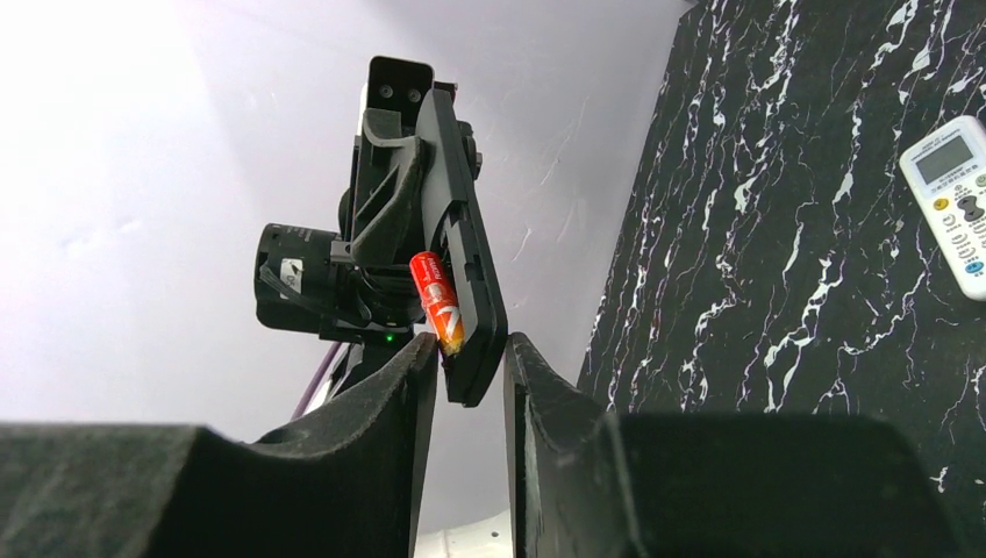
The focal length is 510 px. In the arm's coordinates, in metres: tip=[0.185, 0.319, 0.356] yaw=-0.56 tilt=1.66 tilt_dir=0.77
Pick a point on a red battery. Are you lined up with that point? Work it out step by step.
Red battery: at (440, 302)
Going straight down, the gripper lands at: (467, 343)
Error right in the image ~ 0.004 m
Error up in the image ~ 0.010 m
Image right, in the arm's axes = (cos(yaw), sin(yaw)) = (cos(-0.56), sin(-0.56)) = (0.847, -0.531)
Image up, in the arm's axes = (-sin(yaw), cos(yaw)) = (0.531, 0.847)
Move = error right * image right + error up * image up = 0.004 * (0.847, -0.531) + 0.010 * (0.531, 0.847) = (0.009, 0.006) m
New position = tip + move = (0.185, 0.319) + (0.009, 0.006) = (0.194, 0.325) m
Length of the move = sqrt(0.009**2 + 0.006**2) = 0.011 m
Lined up (within 0.02 m)? 0.011 < 0.02, so yes
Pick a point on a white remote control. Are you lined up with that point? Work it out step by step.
White remote control: at (943, 165)
Going straight down, the gripper lands at: (467, 343)
Error right in the image ~ 0.091 m
Error up in the image ~ 0.211 m
Image right, in the arm's axes = (cos(yaw), sin(yaw)) = (cos(-0.56), sin(-0.56)) = (0.847, -0.531)
Image up, in the arm's axes = (-sin(yaw), cos(yaw)) = (0.531, 0.847)
Move = error right * image right + error up * image up = 0.091 * (0.847, -0.531) + 0.211 * (0.531, 0.847) = (0.189, 0.130) m
New position = tip + move = (0.185, 0.319) + (0.189, 0.130) = (0.374, 0.449) m
Length of the move = sqrt(0.189**2 + 0.130**2) = 0.229 m
Lined up (within 0.02 m)? 0.229 >= 0.02, so no
